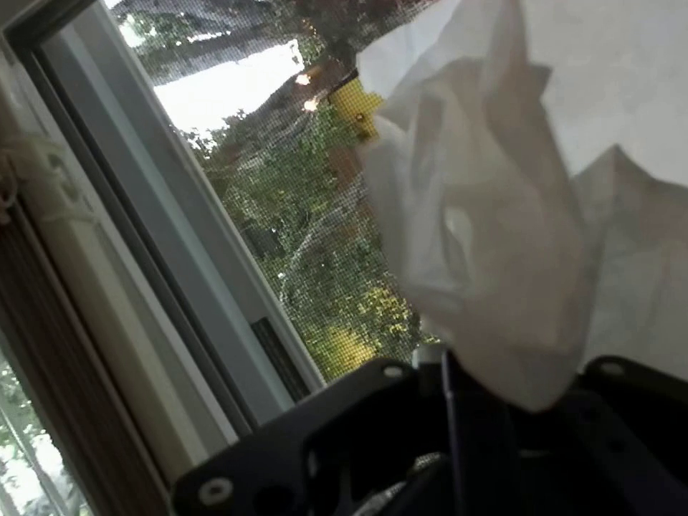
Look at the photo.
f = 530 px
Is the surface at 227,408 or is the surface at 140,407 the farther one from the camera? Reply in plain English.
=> the surface at 227,408
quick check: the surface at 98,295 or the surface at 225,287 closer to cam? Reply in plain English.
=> The surface at 98,295 is the nearer one.
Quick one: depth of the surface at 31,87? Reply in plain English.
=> Roughly 213 millimeters.
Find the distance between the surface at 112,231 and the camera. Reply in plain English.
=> Estimated at 200 millimeters.
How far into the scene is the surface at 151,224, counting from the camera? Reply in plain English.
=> 227 millimeters.
